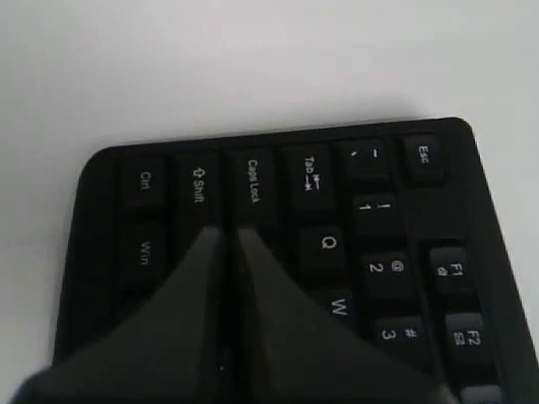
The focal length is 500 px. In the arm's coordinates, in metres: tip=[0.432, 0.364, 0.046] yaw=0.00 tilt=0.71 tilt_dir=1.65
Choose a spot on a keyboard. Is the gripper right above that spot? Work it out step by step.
Keyboard: pixel (375, 214)
Spot straight below the gripper: (232, 303)
Error right in the image ≈ 0.046 m
Error up in the image ≈ 0.026 m
Image right, in the arm's axes = (cos(yaw), sin(yaw)) = (cos(0.00), sin(0.00)) = (1.000, 0.000)
Image up, in the arm's axes = (-sin(yaw), cos(yaw)) = (0.000, 1.000)
Move = error right × image right + error up × image up = 0.046 × (1.000, 0.000) + 0.026 × (0.000, 1.000) = (0.046, 0.026) m
New position = tip + move = (0.432, 0.364) + (0.046, 0.026) = (0.478, 0.390) m
Length of the move = √(0.046² + 0.026²) = 0.053 m
Lined up (within 0.02 m)? 0.053 ≥ 0.02, so no
